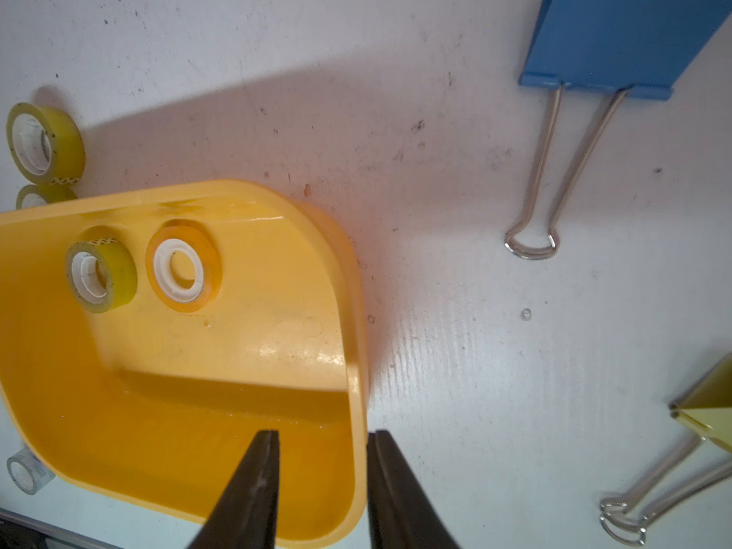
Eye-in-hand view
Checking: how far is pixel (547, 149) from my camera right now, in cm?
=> 14.4 cm
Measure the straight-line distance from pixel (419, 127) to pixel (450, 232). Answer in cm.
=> 5.0 cm
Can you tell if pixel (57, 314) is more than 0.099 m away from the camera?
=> Yes
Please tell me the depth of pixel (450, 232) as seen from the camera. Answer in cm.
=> 16.2 cm
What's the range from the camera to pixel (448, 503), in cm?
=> 20.3 cm
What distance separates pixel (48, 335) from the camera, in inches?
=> 7.9 in
